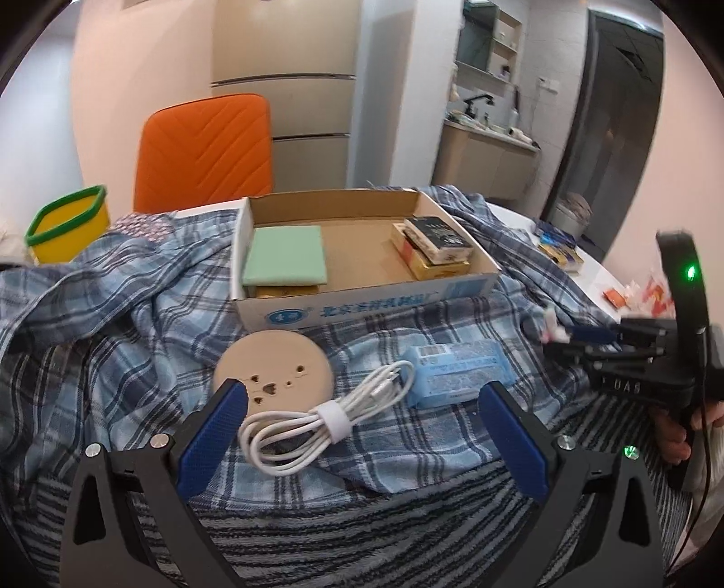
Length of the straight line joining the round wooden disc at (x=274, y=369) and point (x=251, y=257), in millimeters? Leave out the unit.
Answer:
111
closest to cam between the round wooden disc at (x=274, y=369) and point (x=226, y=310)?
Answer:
round wooden disc at (x=274, y=369)
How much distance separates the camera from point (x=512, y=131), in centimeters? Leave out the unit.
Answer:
145.2
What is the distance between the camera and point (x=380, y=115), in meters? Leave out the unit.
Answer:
1.165
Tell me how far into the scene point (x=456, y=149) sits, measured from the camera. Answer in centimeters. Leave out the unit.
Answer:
122.6
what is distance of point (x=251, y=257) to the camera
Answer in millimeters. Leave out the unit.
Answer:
232
